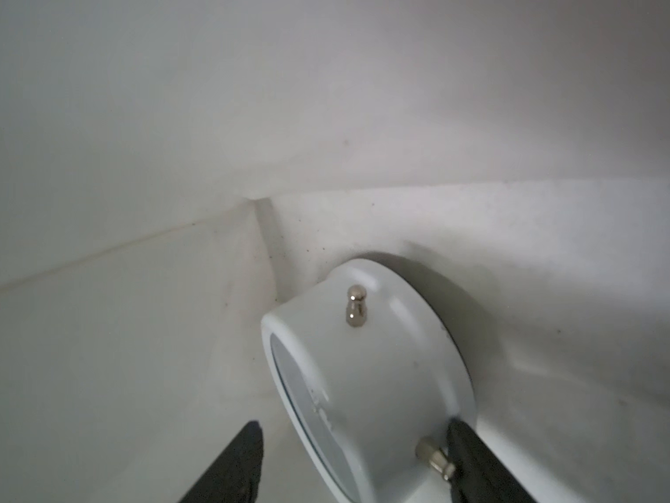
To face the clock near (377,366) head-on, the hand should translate 0.4 centimetres right and 1.7 centimetres up.
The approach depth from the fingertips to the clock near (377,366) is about 1.0 centimetres.
